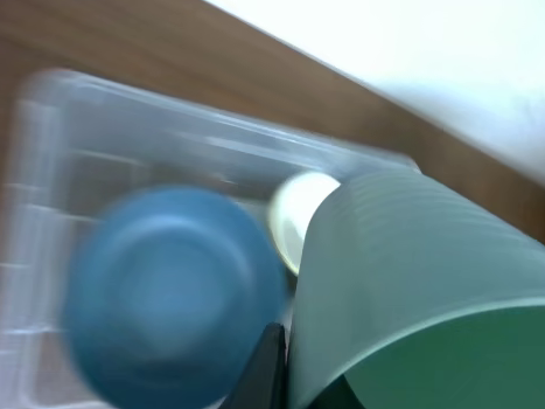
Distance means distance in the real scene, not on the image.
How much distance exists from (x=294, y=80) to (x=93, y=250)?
1.161ft

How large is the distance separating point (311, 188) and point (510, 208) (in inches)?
20.84

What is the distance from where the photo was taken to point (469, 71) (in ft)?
1.808

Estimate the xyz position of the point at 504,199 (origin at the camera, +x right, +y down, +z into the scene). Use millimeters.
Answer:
(471, -11, 736)

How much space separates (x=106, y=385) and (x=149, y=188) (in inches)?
7.68

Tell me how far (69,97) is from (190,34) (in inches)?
9.20

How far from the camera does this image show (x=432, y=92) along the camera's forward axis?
0.613 meters

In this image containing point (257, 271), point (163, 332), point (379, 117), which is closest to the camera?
point (163, 332)

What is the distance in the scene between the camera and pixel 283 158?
398 millimetres

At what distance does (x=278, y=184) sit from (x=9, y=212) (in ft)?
0.904

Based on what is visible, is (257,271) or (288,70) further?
(288,70)

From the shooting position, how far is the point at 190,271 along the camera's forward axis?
399mm

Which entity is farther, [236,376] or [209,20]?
[209,20]

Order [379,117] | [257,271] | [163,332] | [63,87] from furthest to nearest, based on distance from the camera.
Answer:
1. [379,117]
2. [257,271]
3. [163,332]
4. [63,87]

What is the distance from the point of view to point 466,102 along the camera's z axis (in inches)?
24.55

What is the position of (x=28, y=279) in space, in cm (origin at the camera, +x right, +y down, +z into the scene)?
(-16.9, 5.2, 27.2)

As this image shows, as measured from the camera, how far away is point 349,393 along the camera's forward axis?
60mm

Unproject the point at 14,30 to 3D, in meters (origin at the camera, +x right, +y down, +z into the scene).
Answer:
(-0.256, -0.173, 0.392)

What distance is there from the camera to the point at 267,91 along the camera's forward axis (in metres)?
0.520

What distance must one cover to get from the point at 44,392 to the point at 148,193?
0.652ft

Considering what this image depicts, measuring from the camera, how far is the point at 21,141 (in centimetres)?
37.6

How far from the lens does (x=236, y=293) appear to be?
1.346 ft

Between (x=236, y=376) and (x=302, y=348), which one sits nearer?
(x=302, y=348)
